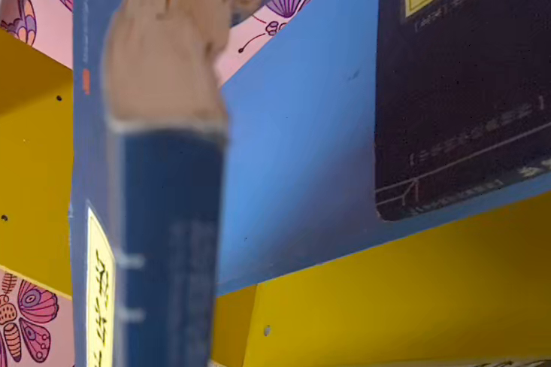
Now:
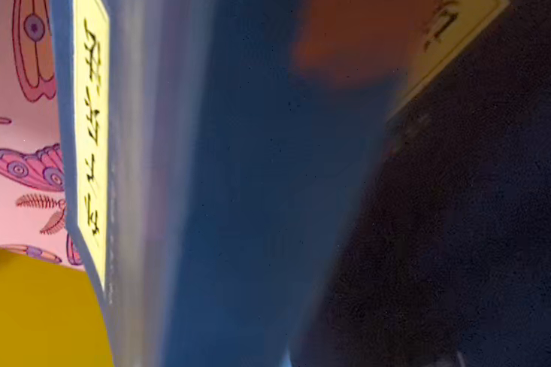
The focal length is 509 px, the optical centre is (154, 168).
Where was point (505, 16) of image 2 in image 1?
out of view
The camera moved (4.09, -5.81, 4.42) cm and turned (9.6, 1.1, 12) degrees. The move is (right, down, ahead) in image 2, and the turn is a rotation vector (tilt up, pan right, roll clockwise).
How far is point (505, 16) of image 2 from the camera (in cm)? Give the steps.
Same point in image 1: out of view, so can't triangulate
Depth by eye ≈ 12.4 cm
